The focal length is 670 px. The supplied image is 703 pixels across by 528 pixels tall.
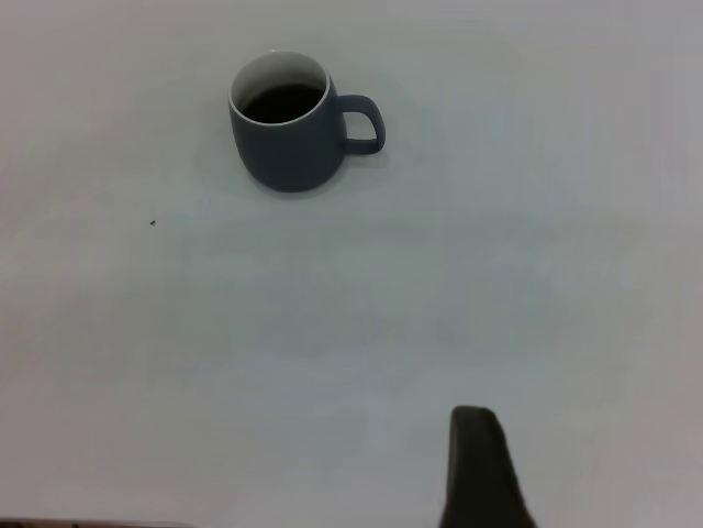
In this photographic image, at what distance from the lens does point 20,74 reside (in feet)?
2.199

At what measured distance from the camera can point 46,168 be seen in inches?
24.04

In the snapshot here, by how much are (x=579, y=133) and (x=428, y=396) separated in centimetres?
27.7

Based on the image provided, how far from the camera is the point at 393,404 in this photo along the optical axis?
1.584 ft

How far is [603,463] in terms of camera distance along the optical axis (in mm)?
454

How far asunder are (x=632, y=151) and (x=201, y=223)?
37.3 cm

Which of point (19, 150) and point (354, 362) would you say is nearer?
point (354, 362)

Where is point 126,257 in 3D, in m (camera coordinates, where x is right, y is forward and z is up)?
(-0.182, 0.559, 0.010)

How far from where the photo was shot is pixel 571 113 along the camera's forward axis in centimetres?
60.1

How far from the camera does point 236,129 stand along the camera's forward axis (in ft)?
1.809

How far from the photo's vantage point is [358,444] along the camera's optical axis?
1.543 feet

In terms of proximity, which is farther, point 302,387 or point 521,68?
point 521,68

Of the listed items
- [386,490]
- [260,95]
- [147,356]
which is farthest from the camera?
[260,95]

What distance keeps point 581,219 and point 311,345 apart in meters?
0.243

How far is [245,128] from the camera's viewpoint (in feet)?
1.769

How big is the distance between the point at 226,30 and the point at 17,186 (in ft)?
0.832

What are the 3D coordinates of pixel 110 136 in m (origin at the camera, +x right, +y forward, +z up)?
(-0.218, 0.623, 0.123)

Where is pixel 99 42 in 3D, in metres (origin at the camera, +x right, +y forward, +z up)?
(-0.249, 0.684, 0.230)

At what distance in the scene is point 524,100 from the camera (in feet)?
2.009

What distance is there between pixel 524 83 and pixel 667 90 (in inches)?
4.94

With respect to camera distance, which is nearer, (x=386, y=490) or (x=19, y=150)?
(x=386, y=490)

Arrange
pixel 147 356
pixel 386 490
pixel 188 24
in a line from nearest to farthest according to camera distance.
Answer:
1. pixel 386 490
2. pixel 147 356
3. pixel 188 24

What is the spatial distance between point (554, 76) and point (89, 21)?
0.471 m
